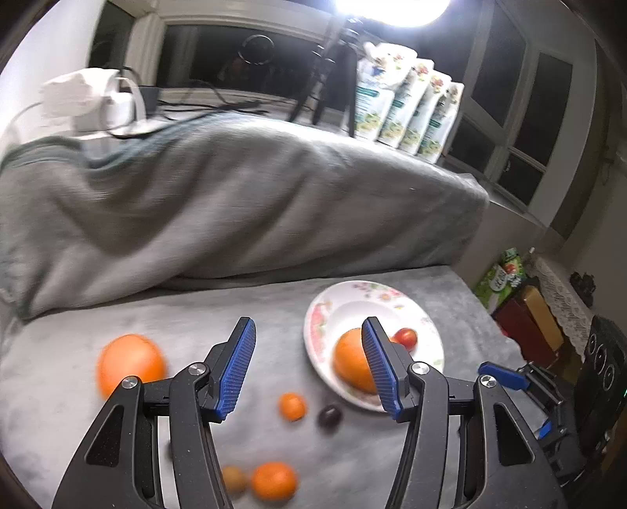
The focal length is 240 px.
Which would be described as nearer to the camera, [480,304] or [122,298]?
[122,298]

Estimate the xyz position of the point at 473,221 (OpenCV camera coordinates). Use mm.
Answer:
(346, -82, 417)

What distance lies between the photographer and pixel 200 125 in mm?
183

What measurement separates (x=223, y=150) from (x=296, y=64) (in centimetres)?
94.0

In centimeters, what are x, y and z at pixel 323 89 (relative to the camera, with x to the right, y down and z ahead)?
(2.0, -23.5, 27.0)

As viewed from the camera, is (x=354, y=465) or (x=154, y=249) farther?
(x=154, y=249)

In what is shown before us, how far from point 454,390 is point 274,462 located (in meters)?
0.160

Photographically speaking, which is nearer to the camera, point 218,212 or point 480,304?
point 218,212

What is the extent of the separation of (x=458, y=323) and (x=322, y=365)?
0.910 ft

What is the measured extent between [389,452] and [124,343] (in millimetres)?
267

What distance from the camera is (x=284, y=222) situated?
0.264 metres

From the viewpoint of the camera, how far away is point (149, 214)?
199 mm

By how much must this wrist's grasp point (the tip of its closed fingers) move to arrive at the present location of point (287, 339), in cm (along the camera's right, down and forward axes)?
(-2.4, 5.5, 13.1)

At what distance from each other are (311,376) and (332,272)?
0.172 m

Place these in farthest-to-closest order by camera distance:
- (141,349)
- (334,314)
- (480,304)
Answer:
(480,304)
(334,314)
(141,349)

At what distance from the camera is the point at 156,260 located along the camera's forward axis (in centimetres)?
22.1

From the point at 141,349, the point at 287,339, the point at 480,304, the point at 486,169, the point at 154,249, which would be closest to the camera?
the point at 141,349

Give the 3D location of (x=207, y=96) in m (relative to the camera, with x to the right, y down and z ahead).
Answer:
(-0.390, -0.629, 0.711)

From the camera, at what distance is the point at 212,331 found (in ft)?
0.795

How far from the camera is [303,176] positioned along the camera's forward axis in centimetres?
23.8

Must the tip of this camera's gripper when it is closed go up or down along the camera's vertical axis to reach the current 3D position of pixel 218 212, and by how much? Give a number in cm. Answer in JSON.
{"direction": "up", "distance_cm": 8.2}

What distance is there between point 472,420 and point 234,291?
11.21 inches

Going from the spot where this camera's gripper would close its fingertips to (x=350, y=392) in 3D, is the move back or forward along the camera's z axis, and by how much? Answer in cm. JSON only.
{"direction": "forward", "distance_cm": 7.3}

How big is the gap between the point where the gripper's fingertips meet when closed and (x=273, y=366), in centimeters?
13.2

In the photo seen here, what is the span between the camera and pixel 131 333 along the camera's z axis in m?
0.203

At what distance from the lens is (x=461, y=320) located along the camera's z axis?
13.96 inches

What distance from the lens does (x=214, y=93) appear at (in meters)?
0.700
